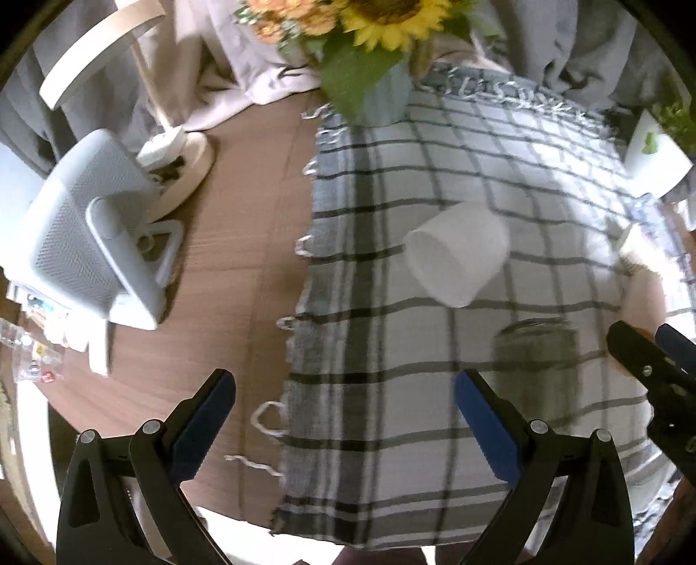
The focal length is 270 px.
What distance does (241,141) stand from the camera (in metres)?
0.35

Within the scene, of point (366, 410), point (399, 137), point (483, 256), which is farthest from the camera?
point (399, 137)

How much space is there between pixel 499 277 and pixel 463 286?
0.239 feet

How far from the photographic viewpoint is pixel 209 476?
184 millimetres

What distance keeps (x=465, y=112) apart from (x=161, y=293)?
478 millimetres

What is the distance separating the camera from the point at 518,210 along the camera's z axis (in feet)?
0.79

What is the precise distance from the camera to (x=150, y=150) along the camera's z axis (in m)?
0.29

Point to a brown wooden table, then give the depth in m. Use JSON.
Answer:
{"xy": [235, 244], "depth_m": 0.271}

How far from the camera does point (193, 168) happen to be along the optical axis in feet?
0.97

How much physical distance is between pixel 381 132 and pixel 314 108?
0.457 feet

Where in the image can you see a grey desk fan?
(87, 235)

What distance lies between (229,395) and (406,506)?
169mm

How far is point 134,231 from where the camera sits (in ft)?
0.64

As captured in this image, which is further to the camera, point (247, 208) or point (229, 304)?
point (247, 208)

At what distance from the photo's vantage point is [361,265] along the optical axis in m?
0.24

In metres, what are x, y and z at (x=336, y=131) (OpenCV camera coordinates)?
(-0.011, -0.224, 0.315)

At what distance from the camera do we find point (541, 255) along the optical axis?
0.718 ft

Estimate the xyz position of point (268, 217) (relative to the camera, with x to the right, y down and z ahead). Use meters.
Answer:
(-0.084, -0.085, 0.278)
